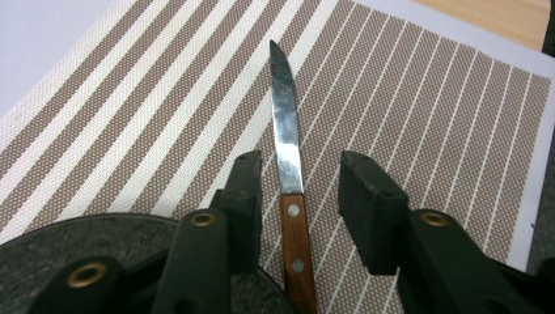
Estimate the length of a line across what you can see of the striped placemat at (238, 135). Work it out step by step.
Actual span ≈ 31.0 cm
Opposite edges: (32, 91), (520, 196)
Apparent span = √((520 − 32)² + (196 − 91)²) = 499 px
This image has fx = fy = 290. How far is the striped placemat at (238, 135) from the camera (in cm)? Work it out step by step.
Distance = focal length × actual span / apparent span = 290 × 31.0 / 499 = 18.0 cm
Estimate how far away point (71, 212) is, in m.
0.16
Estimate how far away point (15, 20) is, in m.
0.21
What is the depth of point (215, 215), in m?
0.07
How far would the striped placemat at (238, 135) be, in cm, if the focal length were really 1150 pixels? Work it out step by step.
Distance = focal length × actual span / apparent span = 1150 × 31.0 / 499 = 71.4 cm
